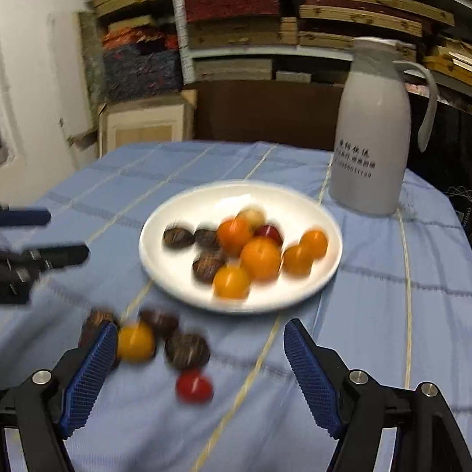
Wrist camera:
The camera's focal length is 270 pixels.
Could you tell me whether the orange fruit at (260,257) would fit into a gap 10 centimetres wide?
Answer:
Yes.
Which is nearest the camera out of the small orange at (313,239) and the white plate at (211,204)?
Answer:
small orange
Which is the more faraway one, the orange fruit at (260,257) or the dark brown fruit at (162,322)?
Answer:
orange fruit
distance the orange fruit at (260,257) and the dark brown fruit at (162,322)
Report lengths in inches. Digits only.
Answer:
4.7
